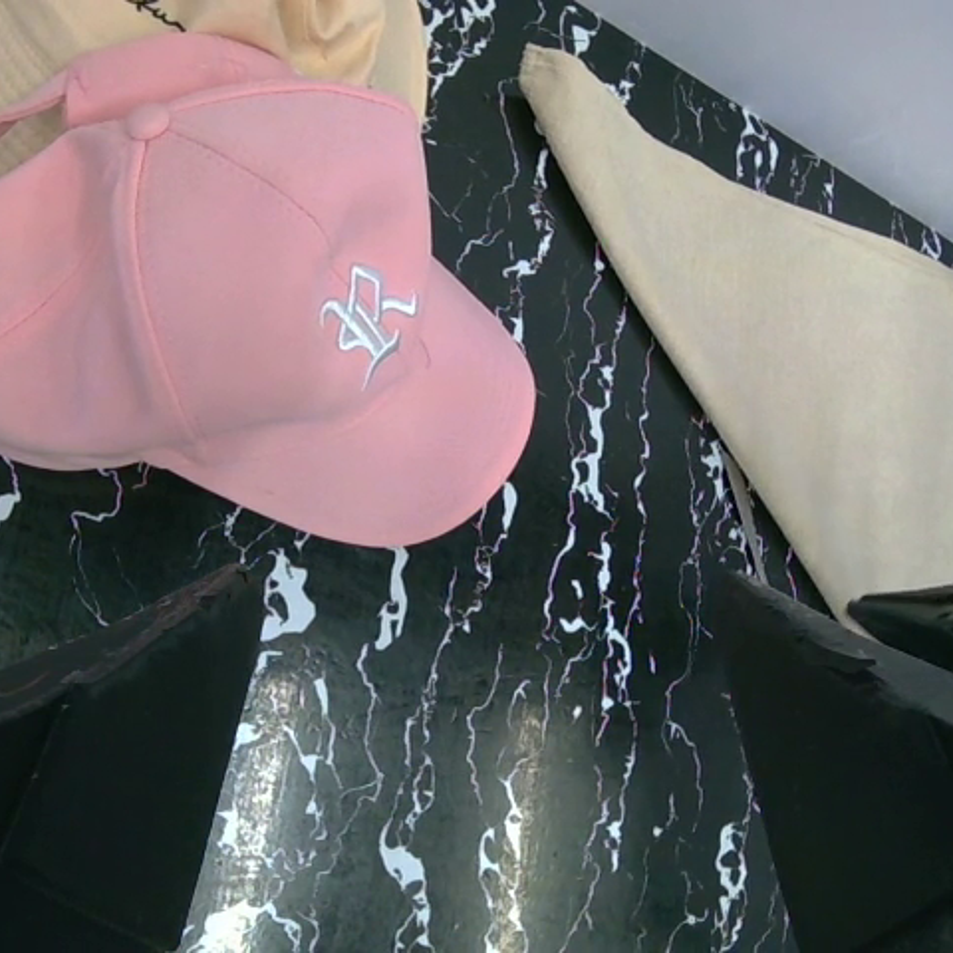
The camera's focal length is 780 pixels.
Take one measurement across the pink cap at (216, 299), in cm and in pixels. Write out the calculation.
Physical size ≈ 16.8 cm
Opposite edges: (174, 471), (276, 58)
Size in the image = √((276 - 174)² + (471 - 58)²) = 425 px
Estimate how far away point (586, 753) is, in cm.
43.1
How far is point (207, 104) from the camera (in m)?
0.26
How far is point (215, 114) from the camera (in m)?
0.26
